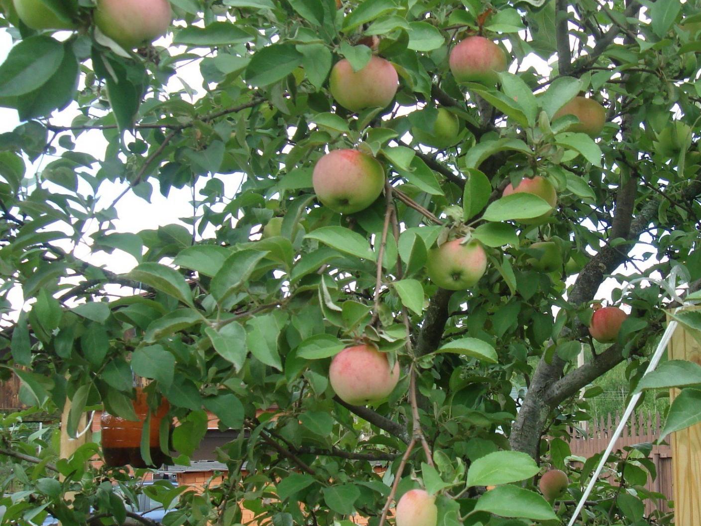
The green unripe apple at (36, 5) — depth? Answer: 109cm
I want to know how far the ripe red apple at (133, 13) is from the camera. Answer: 108cm
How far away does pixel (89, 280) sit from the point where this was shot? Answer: 139cm
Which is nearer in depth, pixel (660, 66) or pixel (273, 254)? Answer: pixel (273, 254)
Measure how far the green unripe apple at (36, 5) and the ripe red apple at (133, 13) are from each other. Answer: 10cm
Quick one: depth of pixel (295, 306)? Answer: 122cm
